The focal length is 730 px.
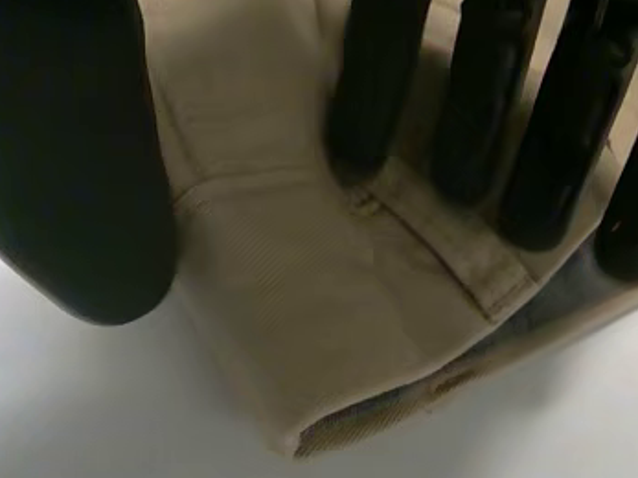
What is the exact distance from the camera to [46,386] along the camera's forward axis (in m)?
0.124

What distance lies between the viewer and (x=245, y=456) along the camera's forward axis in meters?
0.126

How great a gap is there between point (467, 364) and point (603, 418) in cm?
3.6

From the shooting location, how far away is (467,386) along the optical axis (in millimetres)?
151

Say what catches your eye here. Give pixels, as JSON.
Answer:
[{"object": "waistband", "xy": [311, 304]}]

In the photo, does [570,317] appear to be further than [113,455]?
Yes

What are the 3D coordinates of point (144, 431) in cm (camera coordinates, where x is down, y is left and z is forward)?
(3.3, 2.9, 12.4)

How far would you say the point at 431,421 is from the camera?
0.467 feet

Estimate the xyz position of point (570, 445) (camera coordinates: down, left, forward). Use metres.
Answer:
(0.045, -0.054, 0.149)

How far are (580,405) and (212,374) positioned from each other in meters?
0.083

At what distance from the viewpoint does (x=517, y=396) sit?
153 millimetres

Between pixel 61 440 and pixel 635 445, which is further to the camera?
pixel 635 445

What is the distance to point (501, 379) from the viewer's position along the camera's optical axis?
155mm

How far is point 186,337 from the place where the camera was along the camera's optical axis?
5.39 inches

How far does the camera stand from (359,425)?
0.134m

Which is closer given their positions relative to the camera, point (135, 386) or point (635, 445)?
point (135, 386)

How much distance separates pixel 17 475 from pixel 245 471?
0.035 metres
